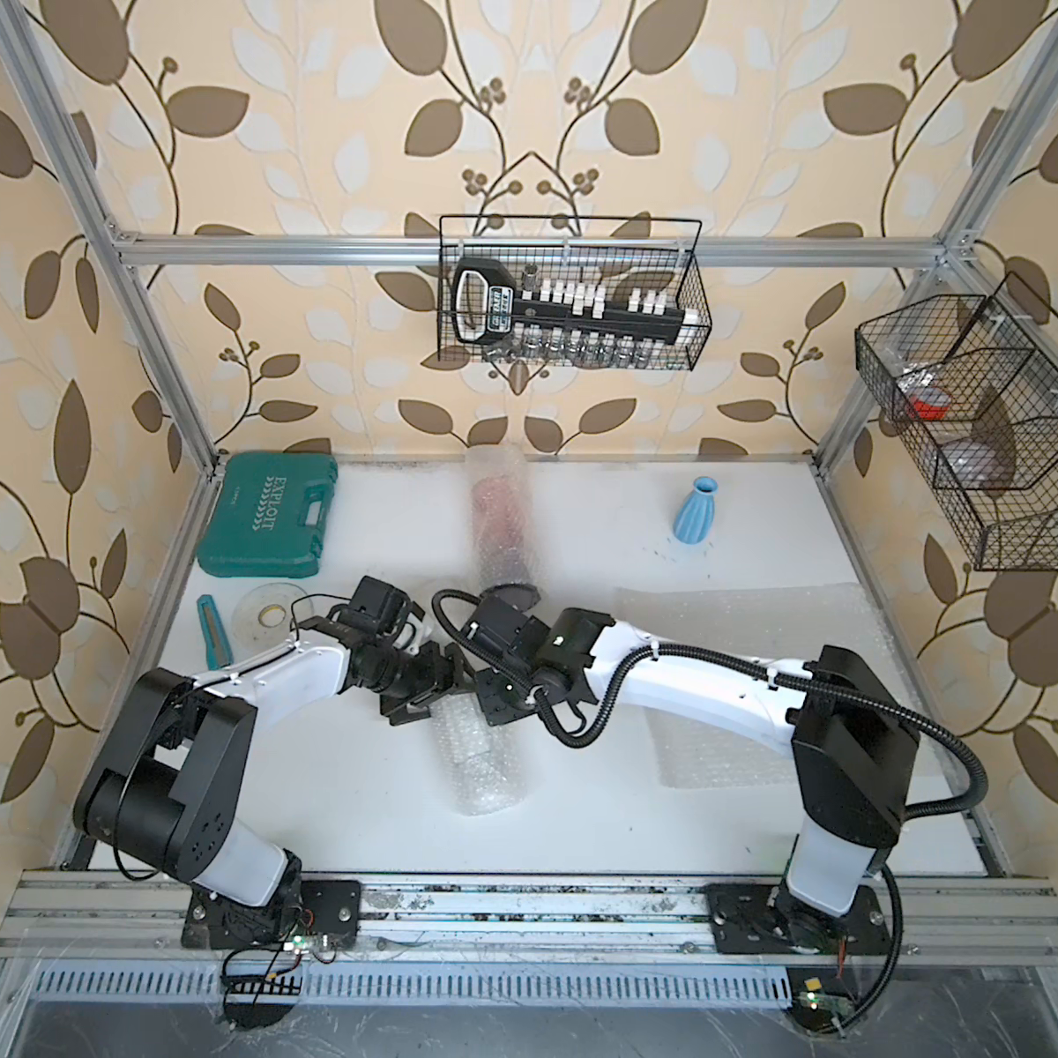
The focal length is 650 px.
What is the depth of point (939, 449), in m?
0.714
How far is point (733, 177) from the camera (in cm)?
86.7
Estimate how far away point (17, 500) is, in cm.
77.3
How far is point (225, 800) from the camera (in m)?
0.469
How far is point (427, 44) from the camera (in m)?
0.759
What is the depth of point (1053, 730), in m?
0.783
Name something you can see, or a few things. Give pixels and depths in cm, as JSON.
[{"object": "green plastic tool case", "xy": [268, 514], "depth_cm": 108.3}, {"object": "bubble wrapped red vase", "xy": [501, 485], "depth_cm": 105.9}, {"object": "aluminium frame rail base", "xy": [437, 966], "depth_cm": 72.6}, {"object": "black socket tool set", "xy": [561, 319], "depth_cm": 84.6}, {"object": "red item in basket", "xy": [915, 407], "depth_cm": 82.7}]
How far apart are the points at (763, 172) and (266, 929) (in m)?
1.094
